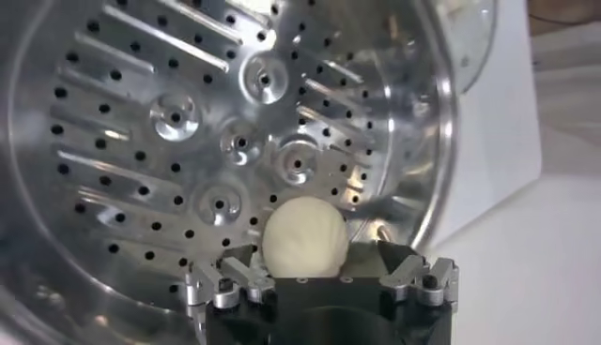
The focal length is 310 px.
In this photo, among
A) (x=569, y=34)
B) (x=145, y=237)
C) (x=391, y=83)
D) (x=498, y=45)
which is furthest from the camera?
(x=569, y=34)

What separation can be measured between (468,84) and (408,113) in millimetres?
325

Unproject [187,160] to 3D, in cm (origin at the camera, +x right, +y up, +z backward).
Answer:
(-8.5, 1.3, -22.6)

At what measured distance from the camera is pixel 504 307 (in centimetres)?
42.1

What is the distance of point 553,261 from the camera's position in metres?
0.461

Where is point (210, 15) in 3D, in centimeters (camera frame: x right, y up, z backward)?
(-6.5, 11.6, -21.8)

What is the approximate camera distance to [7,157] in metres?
0.182

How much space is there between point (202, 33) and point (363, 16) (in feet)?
0.433

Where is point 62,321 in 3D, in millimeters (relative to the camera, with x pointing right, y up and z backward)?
(-139, -82, -177)

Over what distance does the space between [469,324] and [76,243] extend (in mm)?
461

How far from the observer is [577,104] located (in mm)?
883

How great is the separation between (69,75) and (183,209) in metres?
0.112

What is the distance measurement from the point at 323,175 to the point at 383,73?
0.109 metres

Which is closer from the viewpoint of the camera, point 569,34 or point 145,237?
point 145,237

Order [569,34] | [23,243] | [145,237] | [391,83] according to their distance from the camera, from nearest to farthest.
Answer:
1. [23,243]
2. [145,237]
3. [391,83]
4. [569,34]

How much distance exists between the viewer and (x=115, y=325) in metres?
0.203

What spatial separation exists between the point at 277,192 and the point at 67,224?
14.7 centimetres

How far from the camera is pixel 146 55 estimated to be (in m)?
0.206

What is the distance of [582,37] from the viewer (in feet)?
3.524

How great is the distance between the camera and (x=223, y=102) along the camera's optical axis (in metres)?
0.230

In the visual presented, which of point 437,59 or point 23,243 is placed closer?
point 23,243

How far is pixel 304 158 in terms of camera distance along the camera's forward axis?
264 millimetres

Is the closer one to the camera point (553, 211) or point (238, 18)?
point (238, 18)
